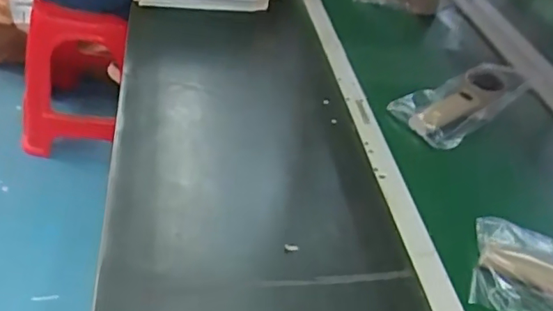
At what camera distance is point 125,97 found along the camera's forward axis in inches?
28.83

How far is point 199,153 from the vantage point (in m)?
0.63

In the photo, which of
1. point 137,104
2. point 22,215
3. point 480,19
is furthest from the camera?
point 22,215

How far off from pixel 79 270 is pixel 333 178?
0.88 meters

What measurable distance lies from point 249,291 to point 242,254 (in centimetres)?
5.1

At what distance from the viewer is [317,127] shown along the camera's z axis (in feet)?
2.44

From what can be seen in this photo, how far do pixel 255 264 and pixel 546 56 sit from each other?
1296 mm

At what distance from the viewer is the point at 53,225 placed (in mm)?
1444

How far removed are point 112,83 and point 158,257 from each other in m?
1.36

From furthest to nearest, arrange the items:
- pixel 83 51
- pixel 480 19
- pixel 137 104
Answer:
pixel 83 51
pixel 480 19
pixel 137 104

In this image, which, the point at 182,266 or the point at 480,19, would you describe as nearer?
the point at 182,266

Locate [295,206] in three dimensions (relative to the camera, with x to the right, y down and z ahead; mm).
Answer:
(22, 58, 634)

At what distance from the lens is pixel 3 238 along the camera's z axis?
4.759 ft

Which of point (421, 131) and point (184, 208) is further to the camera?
point (421, 131)

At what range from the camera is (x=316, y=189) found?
66.2 cm

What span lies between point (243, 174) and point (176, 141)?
10.4 cm

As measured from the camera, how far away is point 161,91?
746 millimetres

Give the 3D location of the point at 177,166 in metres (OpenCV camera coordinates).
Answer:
(-0.109, 0.012, 0.620)

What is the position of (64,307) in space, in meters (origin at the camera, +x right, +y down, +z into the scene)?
(-0.491, 0.350, 1.291)

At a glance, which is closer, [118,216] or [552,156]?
[118,216]

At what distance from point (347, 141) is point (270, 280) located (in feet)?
0.80

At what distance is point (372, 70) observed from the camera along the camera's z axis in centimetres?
81.0

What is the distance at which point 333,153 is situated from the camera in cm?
70.8
